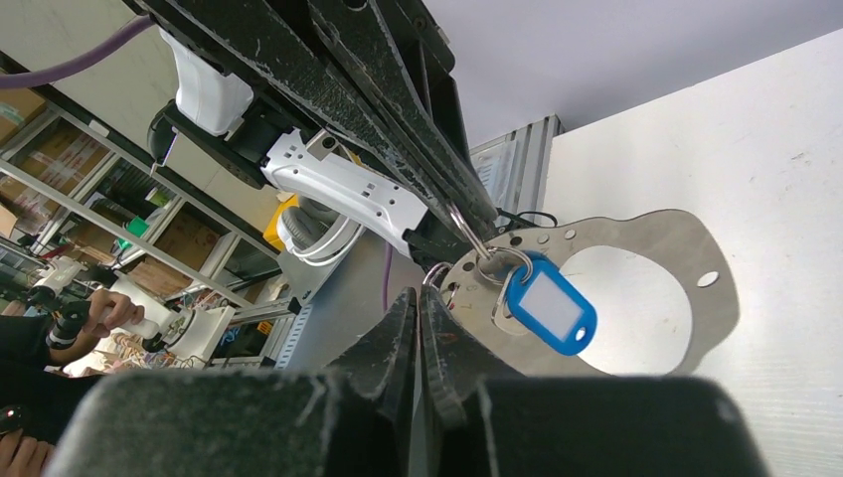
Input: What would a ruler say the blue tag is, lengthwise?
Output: 36 mm end to end.
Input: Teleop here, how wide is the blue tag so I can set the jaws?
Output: My estimate is 22 mm.
